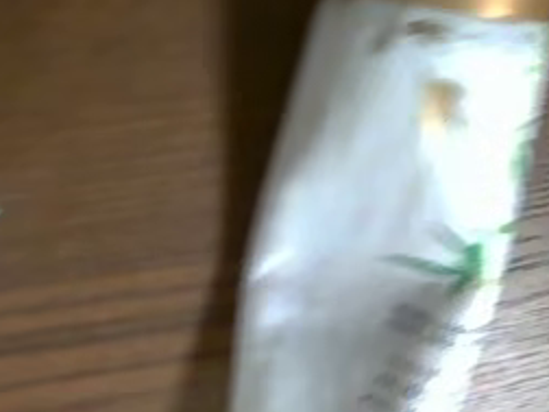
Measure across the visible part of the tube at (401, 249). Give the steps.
Actual size ≈ 6.0 cm
Endpoints: (258, 213), (501, 274)
Apparent size = √((501 - 258)² + (274 - 213)²) = 251 px
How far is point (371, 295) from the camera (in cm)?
16.2
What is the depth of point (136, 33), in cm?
16.2
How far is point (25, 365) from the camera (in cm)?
17.9
